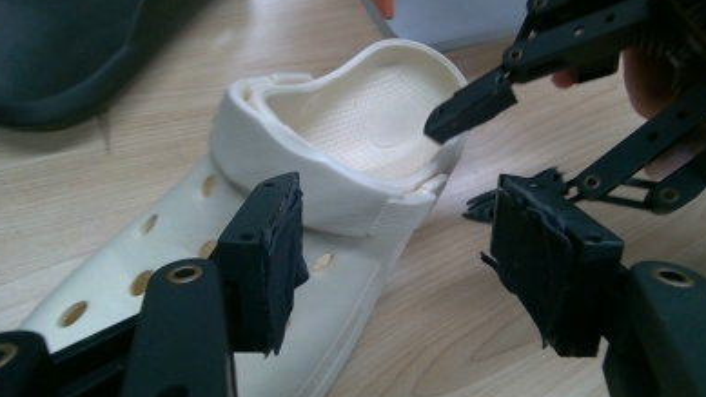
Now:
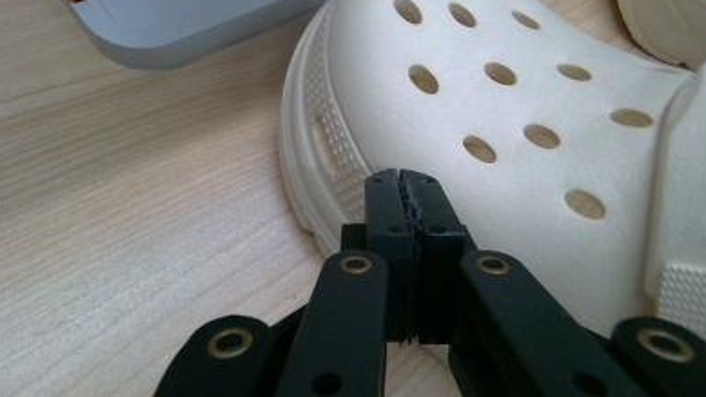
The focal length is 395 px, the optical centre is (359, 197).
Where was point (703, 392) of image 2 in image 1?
on the gripper
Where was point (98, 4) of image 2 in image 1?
[397, 21]
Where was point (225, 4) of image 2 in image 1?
[449, 31]
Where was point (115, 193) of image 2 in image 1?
hidden
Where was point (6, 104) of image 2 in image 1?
hidden
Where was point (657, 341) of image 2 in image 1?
on the gripper
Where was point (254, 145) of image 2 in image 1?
hidden
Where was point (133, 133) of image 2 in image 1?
hidden
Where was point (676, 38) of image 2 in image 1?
out of view
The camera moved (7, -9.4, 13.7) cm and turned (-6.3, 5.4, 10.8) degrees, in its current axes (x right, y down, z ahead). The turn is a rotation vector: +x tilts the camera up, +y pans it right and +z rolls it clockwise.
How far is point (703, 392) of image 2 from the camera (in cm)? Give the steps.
Same point in image 1: it moves with the camera, so can't triangulate
Estimated depth ≈ 4.9 cm
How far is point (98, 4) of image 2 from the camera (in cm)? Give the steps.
Same point in image 1: (397, 21)
Lens distortion: small
With the camera's turn undone = (397, 21) rotated by (6.3, -5.4, -10.8) degrees = (321, -34)
Shift in x = 321 - 98 = 223 px
Pixels from centre = 321 - 359 = -38 px
Depth = (focal length · move right - pixels from centre · move ahead) / shift = (395 · 7 - (-38) · 13.7) / 223 = (2765 - (-520.6)) / 223 = 3285.6 / 223 = 14.7 cm
